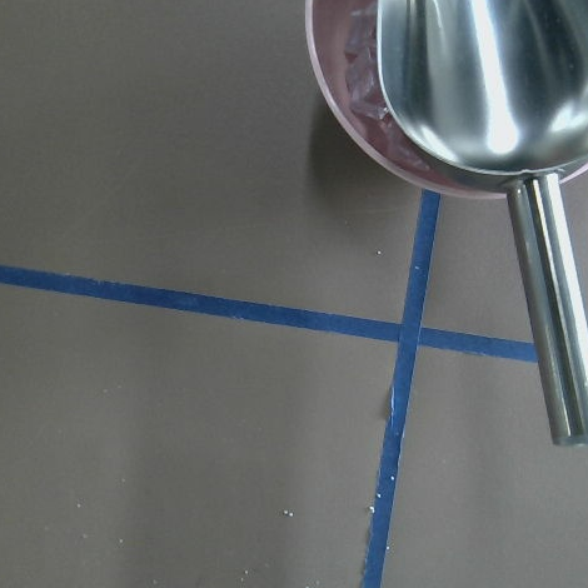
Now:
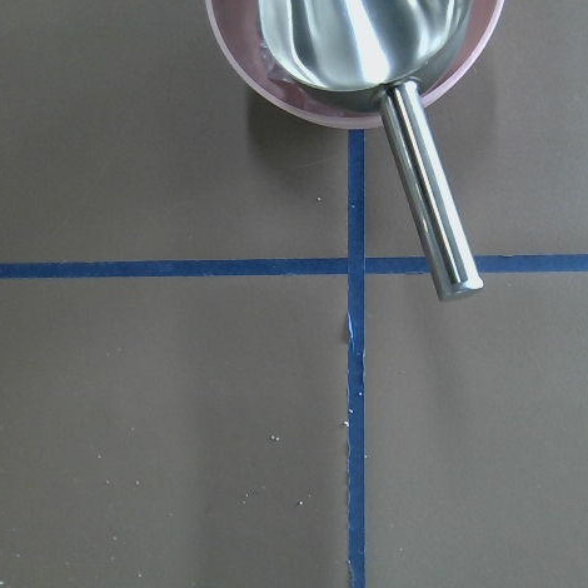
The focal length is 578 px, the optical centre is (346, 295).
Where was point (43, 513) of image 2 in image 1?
[3, 560]
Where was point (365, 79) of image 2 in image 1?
[494, 155]
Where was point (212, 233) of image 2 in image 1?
[248, 270]
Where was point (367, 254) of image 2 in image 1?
[424, 324]
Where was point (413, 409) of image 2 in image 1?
[448, 503]
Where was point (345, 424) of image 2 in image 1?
[370, 509]
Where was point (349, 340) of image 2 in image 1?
[389, 417]
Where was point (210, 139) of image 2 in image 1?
[262, 161]
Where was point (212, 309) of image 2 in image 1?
[236, 358]
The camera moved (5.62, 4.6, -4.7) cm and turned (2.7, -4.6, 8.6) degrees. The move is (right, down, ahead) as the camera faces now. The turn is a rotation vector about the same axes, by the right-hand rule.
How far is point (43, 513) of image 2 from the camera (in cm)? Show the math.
Same point in image 1: (3, 560)
Lens distortion: small
Without the rotation = (3, 560) rotated by (-2.7, 4.6, -8.6) degrees = (99, 627)
Disparity in y = 627 - 513 = 114 px
Pixels from centre = 627 - 295 = 332 px
Depth = (focal length * move down - pixels from centre * move ahead) / disparity = (578 * 4.6 - 332 * (-4.7)) / 114 = (2658.8 - (-1560.4)) / 114 = 4219.2 / 114 = 37.0 cm
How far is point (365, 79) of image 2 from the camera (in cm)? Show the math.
Same point in image 1: (494, 155)
Lens distortion: small
Without the rotation = (494, 155) rotated by (-2.7, 4.6, -8.6) degrees = (521, 156)
Disparity in x = 521 - 365 = 156 px
Pixels from centre = 521 - 346 = 175 px
Depth = (focal length * move right - pixels from centre * move ahead) / disparity = (578 * 5.62 - 175 * (-4.7)) / 156 = (3248.36 - (-822.5)) / 156 = 4070.86 / 156 = 26.1 cm
